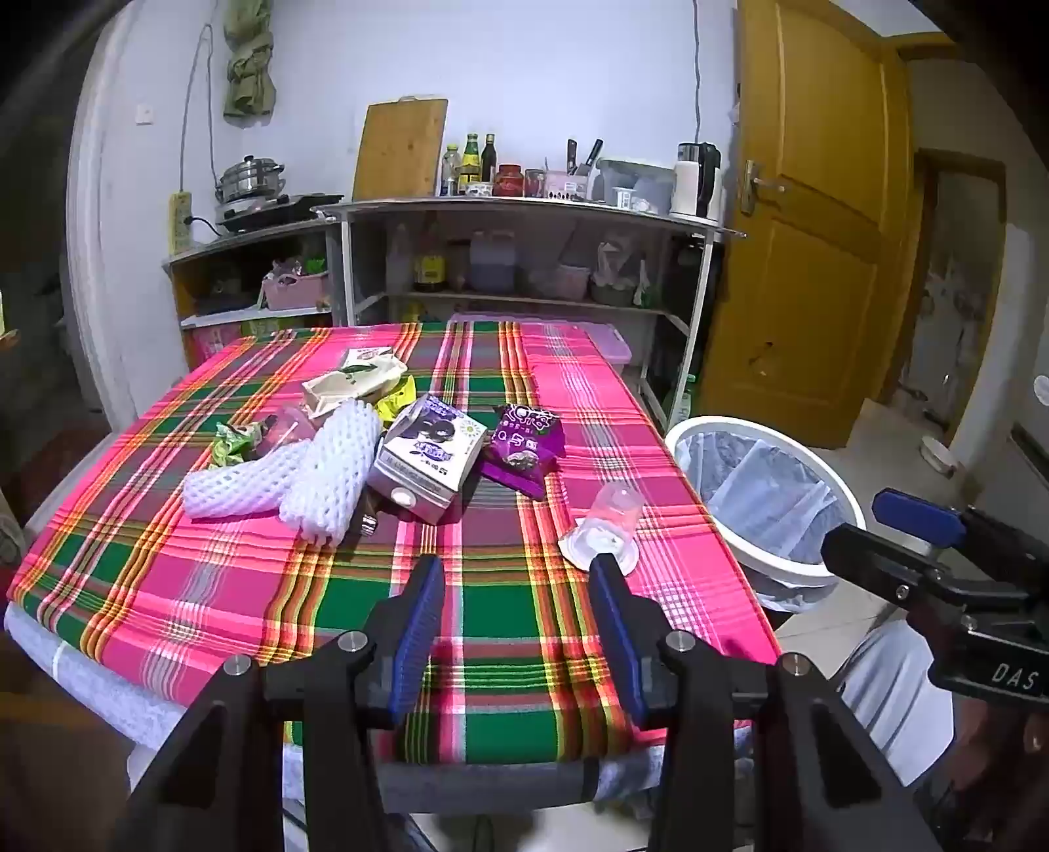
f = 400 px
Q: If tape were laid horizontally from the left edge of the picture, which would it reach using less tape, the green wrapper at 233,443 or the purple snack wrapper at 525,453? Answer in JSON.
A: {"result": "the green wrapper"}
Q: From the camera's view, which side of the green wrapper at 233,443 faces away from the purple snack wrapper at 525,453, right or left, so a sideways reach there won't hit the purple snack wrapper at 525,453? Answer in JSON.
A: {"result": "left"}
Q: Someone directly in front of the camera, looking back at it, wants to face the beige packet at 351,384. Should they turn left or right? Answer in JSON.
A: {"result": "right"}
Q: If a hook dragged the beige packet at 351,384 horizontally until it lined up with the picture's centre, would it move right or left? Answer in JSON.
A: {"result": "right"}
